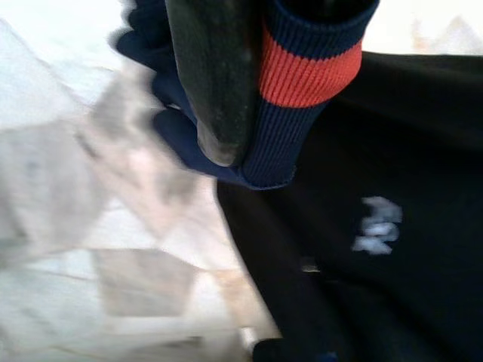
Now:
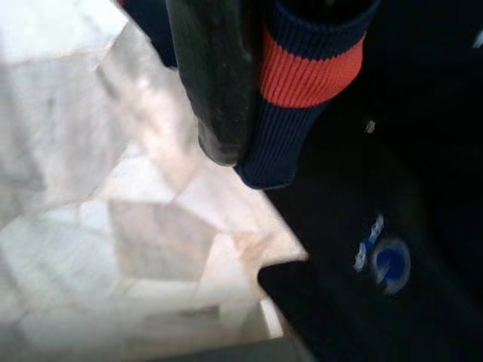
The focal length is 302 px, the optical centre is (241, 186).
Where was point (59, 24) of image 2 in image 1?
[38, 96]
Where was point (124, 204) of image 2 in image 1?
[107, 251]
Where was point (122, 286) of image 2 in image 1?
[107, 324]
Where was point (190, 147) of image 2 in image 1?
[170, 197]
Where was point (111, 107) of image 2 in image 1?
[92, 166]
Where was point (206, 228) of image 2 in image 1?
[187, 268]
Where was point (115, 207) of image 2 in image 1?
[98, 255]
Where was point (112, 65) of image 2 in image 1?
[91, 129]
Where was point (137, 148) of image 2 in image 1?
[119, 201]
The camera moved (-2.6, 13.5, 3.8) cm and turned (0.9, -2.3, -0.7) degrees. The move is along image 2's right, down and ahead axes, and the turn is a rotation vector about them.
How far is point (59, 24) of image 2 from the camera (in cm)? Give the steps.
Same point in image 1: (38, 96)
Lens distortion: small
Corrected for the turn = (38, 96) rotated by (-0.9, 2.3, 0.7) degrees = (57, 101)
Disparity in y = 101 - 24 = 77 px
Pixels from centre = 101 - 186 = -85 px
Depth = (focal length × move down - pixels from centre × move ahead) / disparity = (302 × 13.5 - (-85) × 3.8) / 77 = (4077 - (-323)) / 77 = 4400 / 77 = 57.1 cm
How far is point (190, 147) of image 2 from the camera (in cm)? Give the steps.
Same point in image 1: (170, 197)
Lens distortion: small
Corrected for the turn = (170, 197) rotated by (-0.9, 2.3, 0.7) degrees = (182, 201)
Disparity in y = 201 - 147 = 54 px
Pixels from centre = 201 - 186 = 15 px
Depth = (focal length × move down - pixels from centre × move ahead) / disparity = (302 × 13.5 - 15 × 3.8) / 54 = (4077 - 57) / 54 = 4020 / 54 = 74.4 cm
